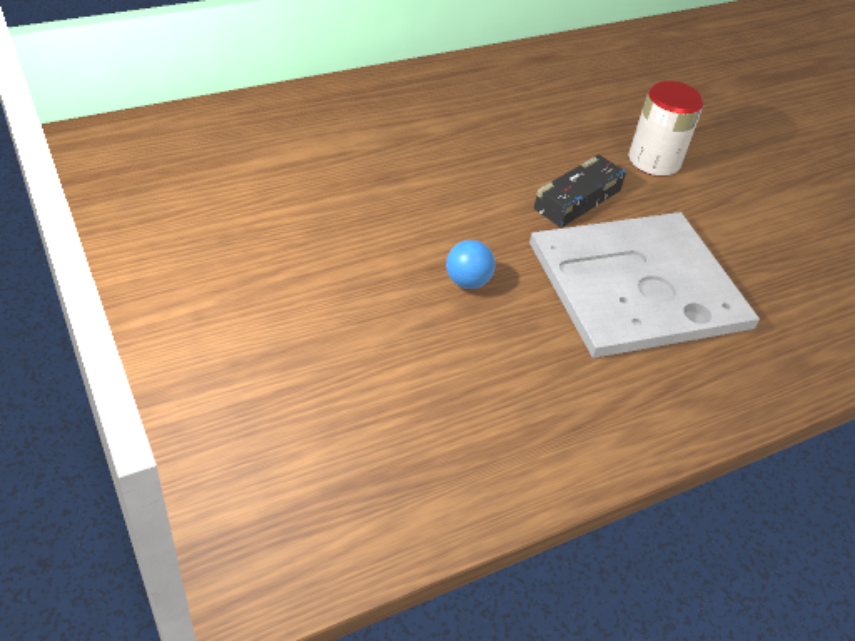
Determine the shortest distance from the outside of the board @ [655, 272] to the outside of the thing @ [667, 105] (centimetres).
9.2 cm.
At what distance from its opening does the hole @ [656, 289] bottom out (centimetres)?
0.6 cm.
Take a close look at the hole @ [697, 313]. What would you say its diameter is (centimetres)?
3.3 cm.
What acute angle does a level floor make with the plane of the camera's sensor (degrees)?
43 deg.
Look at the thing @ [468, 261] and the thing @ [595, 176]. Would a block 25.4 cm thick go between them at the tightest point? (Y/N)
N.
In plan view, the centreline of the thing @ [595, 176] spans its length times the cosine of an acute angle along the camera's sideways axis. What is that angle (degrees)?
44 deg.
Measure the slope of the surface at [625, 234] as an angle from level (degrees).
0 deg.
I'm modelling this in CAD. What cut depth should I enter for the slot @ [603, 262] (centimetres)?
0.6 cm.
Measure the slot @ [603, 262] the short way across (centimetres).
2.7 cm.
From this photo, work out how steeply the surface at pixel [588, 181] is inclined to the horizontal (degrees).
1 deg.
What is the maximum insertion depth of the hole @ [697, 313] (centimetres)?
1.4 cm.
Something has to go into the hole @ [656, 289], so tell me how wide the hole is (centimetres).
4.5 cm.
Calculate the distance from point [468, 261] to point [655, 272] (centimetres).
23.7 cm.
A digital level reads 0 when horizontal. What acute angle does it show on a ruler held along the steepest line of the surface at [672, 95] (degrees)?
0 deg.
